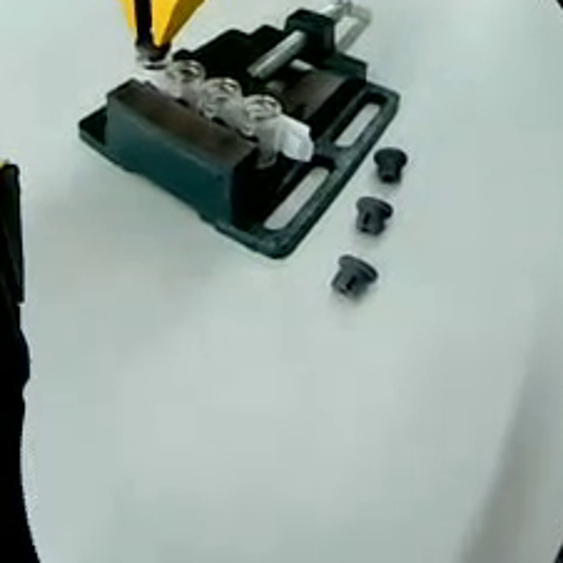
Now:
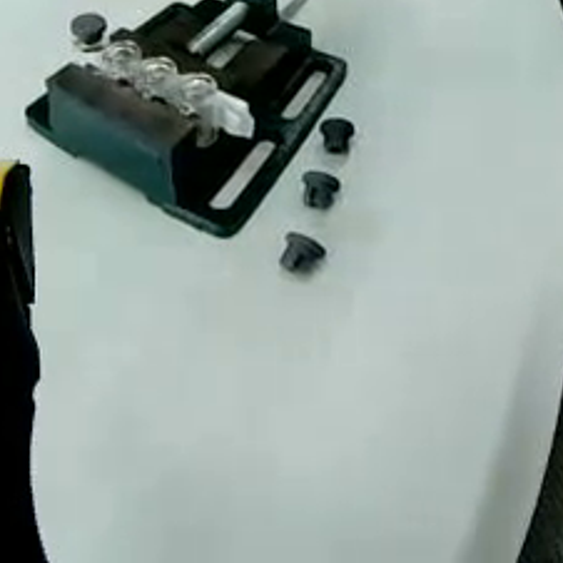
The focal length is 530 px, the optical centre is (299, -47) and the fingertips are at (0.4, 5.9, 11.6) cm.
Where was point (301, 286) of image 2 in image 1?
[352, 308]
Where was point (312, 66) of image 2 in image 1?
[367, 97]
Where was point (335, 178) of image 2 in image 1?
[388, 205]
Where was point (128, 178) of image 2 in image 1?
[182, 195]
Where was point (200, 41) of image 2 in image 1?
[260, 66]
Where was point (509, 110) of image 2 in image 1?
[554, 148]
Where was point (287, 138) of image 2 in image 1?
[341, 165]
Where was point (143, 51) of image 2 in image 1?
[207, 71]
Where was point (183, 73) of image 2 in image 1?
[246, 95]
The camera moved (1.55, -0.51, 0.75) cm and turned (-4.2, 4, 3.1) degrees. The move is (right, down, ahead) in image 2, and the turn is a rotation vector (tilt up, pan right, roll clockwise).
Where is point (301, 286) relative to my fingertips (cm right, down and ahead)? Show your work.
In image 1: (352, 308)
Lens distortion: too large to triangulate
Depth ≈ 19.7 cm
Right of the camera ≈ 0.1 cm
Down from the camera ≈ 14.4 cm
Offset = (right, down, depth) - fingertips = (0.1, 14.4, 19.7) - (0.4, 5.9, 11.6) = (-0.3, 8.5, 8.1) cm
Would the fingertips close on that exact spot? no
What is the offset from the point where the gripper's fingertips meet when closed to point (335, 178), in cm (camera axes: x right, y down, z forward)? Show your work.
In image 1: (388, 205)
Lens distortion: too large to triangulate
Depth ≈ 24.1 cm
Right of the camera ≈ 1.7 cm
Down from the camera ≈ 10.9 cm
Offset = (right, down, depth) - fingertips = (1.7, 10.9, 24.1) - (0.4, 5.9, 11.6) = (1.3, 5.0, 12.5) cm
Would the fingertips close on that exact spot? no
